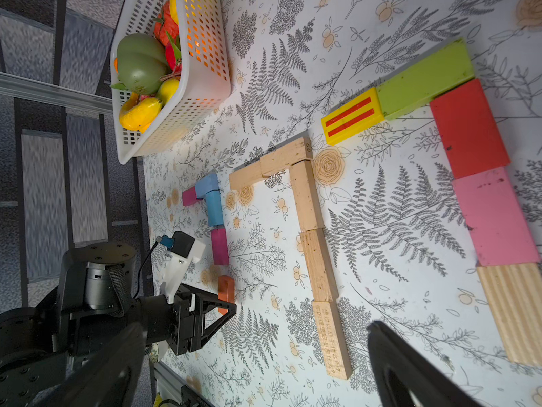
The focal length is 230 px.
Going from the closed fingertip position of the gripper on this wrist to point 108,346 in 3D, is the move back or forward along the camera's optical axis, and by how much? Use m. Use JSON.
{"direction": "back", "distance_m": 0.020}

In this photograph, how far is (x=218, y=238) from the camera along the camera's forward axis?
40.1cm

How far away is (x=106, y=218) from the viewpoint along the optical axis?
65.2cm

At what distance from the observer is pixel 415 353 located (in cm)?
8.1

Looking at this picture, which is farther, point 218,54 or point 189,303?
point 218,54

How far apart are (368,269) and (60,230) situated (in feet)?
2.44

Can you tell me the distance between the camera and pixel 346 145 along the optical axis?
253 mm

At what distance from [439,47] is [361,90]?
6.3cm

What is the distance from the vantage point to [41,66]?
0.52 m

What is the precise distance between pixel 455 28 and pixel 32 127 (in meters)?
0.88

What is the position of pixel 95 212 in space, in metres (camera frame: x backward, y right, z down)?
(-0.633, -0.521, 0.026)

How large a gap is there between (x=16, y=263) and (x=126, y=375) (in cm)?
70.8

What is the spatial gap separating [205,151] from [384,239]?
346 millimetres

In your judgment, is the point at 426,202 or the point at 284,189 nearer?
the point at 426,202

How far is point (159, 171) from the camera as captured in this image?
0.61m

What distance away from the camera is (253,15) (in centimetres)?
34.4

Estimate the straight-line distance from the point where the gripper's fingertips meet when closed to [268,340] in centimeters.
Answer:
28.3

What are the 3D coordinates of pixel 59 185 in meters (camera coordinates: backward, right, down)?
(-0.585, -0.587, -0.046)

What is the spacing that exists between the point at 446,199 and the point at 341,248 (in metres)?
0.10

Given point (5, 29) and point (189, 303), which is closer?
point (189, 303)

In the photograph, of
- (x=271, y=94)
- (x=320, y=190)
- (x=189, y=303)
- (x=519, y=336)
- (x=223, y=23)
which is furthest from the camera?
(x=223, y=23)

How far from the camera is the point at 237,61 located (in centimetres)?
37.0

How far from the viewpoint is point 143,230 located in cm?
72.1

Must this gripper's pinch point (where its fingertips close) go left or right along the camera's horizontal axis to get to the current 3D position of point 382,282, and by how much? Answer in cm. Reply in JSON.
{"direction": "right", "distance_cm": 11.5}

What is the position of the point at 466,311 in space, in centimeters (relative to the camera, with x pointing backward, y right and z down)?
(-19.2, 15.4, 8.0)

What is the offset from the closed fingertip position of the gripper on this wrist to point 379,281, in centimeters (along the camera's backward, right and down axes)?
(-13.9, 11.3, 2.0)

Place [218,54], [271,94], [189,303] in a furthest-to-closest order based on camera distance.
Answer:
[218,54] > [271,94] > [189,303]
